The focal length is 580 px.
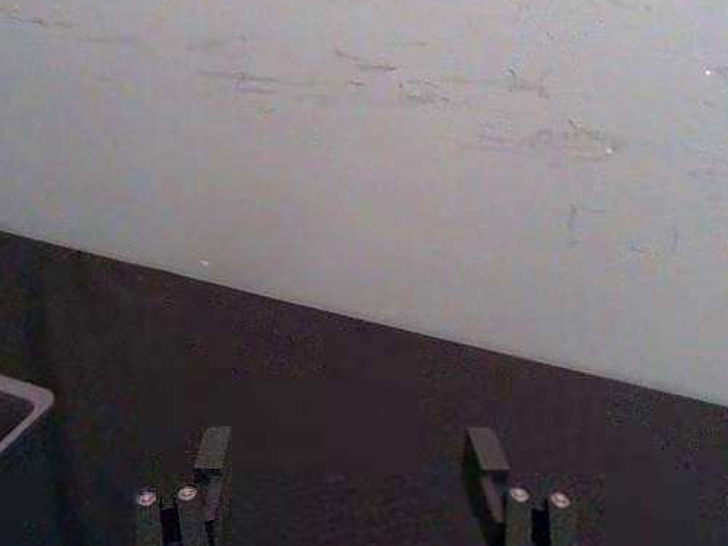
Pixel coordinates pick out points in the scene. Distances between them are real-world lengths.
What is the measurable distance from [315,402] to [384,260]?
0.393 feet

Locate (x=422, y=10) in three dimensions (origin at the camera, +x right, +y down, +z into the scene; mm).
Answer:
(35, -157, 343)

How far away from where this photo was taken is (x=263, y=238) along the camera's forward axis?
1.417ft

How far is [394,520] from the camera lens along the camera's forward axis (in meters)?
0.293

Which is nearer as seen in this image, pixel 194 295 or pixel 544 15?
pixel 544 15

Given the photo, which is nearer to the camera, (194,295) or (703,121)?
(703,121)

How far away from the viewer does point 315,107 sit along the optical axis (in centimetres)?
38.1

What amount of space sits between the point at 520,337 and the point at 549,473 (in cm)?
11.2

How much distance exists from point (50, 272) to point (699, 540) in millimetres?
452

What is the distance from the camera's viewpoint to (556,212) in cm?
38.0

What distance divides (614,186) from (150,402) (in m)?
0.310

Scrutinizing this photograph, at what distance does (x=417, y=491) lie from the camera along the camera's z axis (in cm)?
31.0

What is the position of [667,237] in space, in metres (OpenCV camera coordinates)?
(0.190, -0.023, 0.373)

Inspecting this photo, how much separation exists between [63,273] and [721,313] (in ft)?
1.518

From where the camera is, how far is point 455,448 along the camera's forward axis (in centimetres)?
34.0

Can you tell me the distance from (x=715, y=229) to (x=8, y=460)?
15.27 inches

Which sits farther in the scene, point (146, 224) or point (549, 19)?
point (146, 224)

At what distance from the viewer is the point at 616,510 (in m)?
0.323

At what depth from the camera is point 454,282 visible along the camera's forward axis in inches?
16.36

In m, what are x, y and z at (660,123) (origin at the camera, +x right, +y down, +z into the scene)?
(0.172, -0.087, 0.345)

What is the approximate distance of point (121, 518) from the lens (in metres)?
0.264
